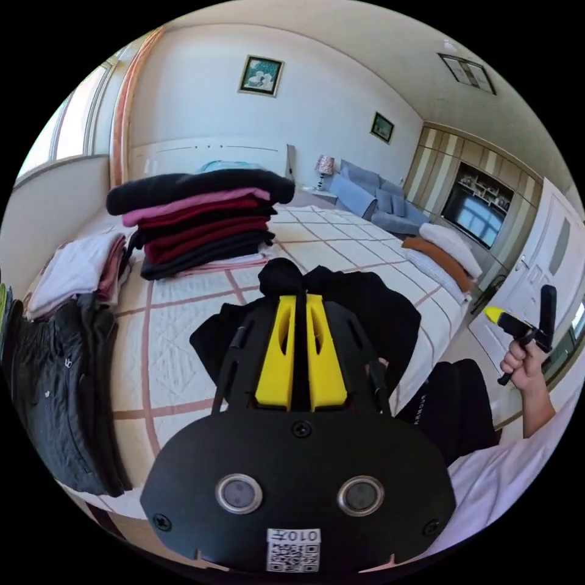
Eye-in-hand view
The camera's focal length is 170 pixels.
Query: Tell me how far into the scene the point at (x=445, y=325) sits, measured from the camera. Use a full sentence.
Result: The point at (x=445, y=325) sits 14.4 in from the camera.
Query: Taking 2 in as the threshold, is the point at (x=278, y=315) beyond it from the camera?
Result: Yep
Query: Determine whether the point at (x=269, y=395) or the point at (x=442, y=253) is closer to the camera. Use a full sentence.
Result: Depth-wise, of the point at (x=269, y=395) and the point at (x=442, y=253), the nearer is the point at (x=269, y=395).
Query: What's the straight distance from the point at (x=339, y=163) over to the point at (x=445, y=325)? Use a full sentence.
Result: The point at (x=445, y=325) lies at a distance from the point at (x=339, y=163) of about 99.3 in.
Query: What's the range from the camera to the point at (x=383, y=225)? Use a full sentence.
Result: The camera's distance to the point at (x=383, y=225) comes out to 73.8 in.
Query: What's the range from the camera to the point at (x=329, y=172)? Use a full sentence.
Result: In this image, the depth of the point at (x=329, y=172) is roughly 71.8 in.
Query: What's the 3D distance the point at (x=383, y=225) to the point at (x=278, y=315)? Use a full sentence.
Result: A straight line from the point at (x=383, y=225) to the point at (x=278, y=315) would be 90.4 in long.
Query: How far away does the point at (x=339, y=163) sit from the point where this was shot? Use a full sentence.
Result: Seen from the camera, the point at (x=339, y=163) lies at a depth of 75.4 in.
